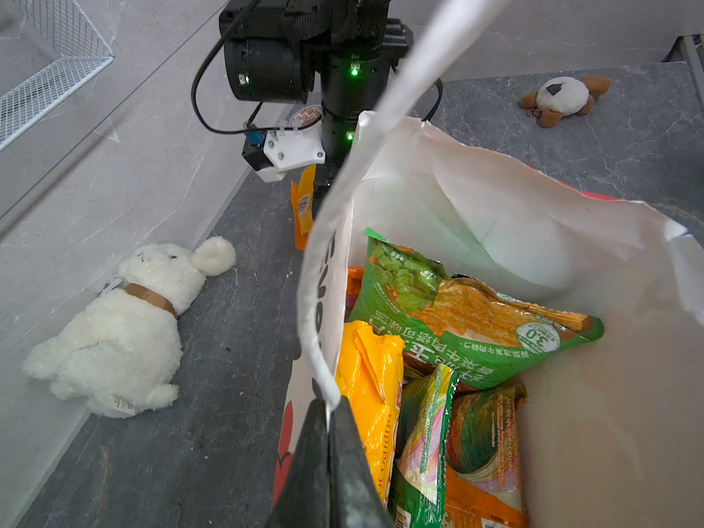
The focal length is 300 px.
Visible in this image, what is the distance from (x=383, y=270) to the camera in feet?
0.675

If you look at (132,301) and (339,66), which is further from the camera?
(132,301)

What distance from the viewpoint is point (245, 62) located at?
210 millimetres

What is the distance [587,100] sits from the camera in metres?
0.460

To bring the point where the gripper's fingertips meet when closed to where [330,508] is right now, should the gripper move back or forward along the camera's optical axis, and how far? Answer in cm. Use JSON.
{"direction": "back", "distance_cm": 3.3}

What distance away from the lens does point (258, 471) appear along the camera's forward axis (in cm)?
33.0

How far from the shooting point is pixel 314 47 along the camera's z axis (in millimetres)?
211

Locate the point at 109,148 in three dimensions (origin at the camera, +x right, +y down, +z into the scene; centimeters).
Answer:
(-36.3, -16.2, 40.6)

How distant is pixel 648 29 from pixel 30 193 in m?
0.958

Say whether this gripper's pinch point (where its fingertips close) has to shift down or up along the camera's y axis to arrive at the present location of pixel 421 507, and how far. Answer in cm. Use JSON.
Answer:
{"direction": "down", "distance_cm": 8.3}

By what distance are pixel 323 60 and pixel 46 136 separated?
390 millimetres

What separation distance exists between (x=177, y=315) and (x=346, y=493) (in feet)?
1.483

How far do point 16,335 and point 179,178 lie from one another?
30.6 cm

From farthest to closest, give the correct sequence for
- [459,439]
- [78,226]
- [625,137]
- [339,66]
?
[625,137] > [78,226] > [459,439] > [339,66]

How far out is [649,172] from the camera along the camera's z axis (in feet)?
1.309

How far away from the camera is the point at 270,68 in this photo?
0.700 ft

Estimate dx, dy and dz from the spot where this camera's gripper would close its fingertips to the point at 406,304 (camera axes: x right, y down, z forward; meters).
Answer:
(0.045, -0.021, 0.112)

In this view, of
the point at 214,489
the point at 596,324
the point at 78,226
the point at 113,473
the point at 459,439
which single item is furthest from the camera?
the point at 78,226

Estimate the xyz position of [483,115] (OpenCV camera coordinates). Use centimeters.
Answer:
(22.9, -24.6, 52.8)

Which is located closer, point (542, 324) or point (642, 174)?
point (542, 324)

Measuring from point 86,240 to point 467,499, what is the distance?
0.533 meters

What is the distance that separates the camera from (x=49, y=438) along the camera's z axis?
0.395m

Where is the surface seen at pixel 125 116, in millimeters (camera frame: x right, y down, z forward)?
(-348, -212, 418)

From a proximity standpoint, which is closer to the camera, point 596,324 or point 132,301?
point 596,324

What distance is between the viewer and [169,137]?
19.07 inches

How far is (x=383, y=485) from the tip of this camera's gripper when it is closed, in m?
0.091

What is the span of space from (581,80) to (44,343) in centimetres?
82.0
